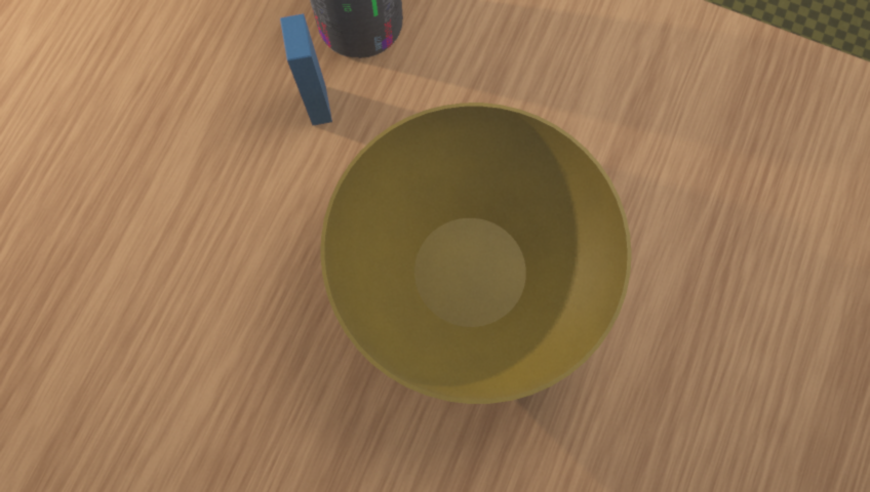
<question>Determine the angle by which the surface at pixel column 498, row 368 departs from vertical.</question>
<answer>roughly 38°</answer>
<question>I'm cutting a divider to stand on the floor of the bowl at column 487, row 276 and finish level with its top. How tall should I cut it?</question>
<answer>roughly 0.082 metres</answer>
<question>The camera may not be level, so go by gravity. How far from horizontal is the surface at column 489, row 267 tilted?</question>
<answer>roughly 0°</answer>
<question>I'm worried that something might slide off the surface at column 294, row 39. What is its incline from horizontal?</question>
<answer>roughly 0°</answer>
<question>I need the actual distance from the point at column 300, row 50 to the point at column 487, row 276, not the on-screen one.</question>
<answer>roughly 0.220 metres</answer>
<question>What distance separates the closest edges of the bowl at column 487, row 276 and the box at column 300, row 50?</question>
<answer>roughly 0.066 metres</answer>
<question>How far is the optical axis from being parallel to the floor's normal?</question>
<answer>roughly 14°</answer>
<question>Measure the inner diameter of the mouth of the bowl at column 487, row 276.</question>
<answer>roughly 0.206 metres</answer>
